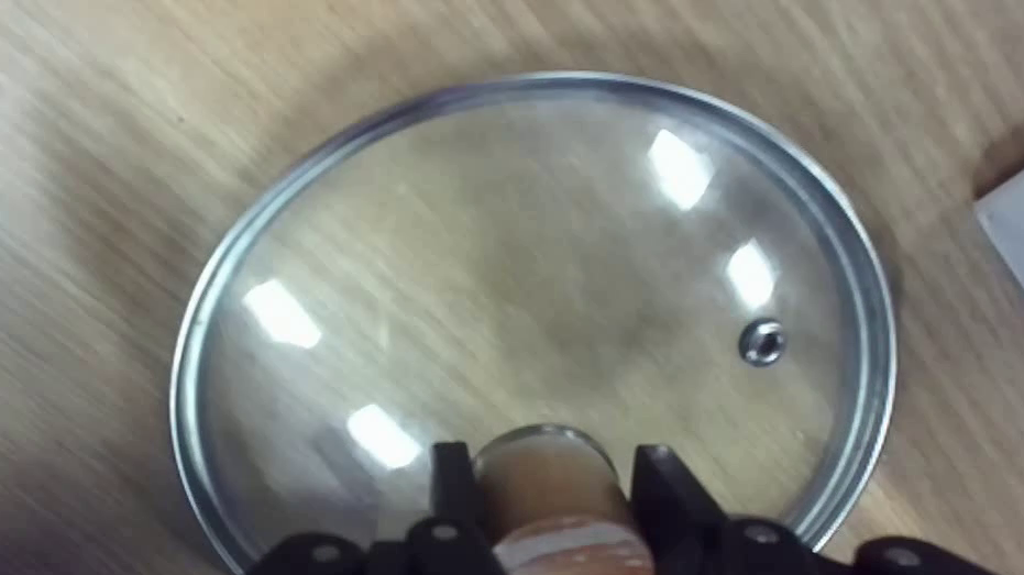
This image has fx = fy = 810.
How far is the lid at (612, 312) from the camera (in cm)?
19.9
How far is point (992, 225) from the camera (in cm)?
17.9
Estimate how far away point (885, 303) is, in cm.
19.8
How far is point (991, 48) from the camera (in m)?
0.17
